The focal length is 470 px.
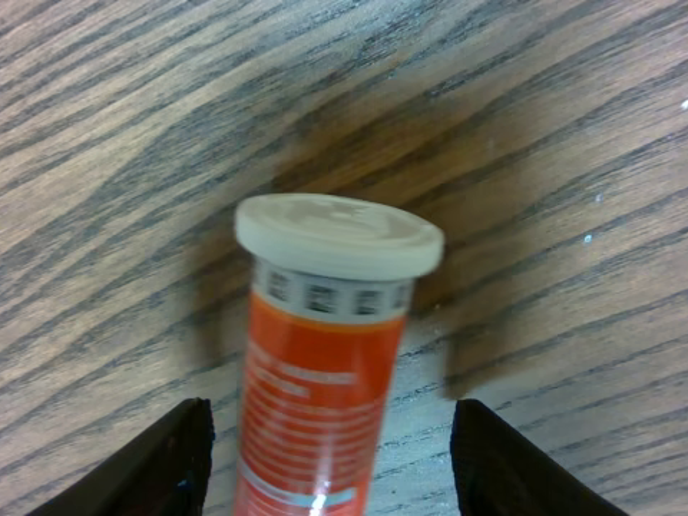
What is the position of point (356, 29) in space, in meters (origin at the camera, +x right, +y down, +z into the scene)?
(0.002, -0.043, 0.087)

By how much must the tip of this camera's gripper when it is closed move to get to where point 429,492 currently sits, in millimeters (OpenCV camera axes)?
(25, 23, 21)

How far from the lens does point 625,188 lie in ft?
0.304

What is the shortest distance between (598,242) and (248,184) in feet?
0.238

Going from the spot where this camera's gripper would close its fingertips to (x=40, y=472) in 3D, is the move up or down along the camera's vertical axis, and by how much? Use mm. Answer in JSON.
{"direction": "down", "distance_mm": 24}

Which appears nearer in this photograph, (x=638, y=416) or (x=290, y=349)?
(x=290, y=349)

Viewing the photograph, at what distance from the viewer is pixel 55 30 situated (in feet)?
0.294

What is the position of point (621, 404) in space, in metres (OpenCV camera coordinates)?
(0.062, 0.033, 0.106)

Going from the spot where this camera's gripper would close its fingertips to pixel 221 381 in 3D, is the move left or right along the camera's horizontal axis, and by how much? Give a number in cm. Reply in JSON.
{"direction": "left", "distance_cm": 2.5}

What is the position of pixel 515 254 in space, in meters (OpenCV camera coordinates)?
(0.035, -0.001, 0.098)

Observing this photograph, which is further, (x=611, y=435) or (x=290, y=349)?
(x=611, y=435)

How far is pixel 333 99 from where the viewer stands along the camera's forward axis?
0.091 metres

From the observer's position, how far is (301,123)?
0.303ft

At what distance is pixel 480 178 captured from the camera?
0.307 ft

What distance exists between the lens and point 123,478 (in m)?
0.061

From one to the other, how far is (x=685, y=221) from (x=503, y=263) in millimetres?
35

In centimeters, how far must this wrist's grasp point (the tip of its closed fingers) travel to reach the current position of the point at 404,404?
2.3

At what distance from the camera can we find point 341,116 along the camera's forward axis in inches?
3.61

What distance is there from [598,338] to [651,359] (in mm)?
12

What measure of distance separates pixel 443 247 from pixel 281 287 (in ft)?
0.129

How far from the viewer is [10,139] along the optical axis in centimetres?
9.6

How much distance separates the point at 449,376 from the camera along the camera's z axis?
106mm

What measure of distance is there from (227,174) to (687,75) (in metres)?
0.089

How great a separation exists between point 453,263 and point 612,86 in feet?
0.144

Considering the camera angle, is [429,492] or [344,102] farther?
[429,492]
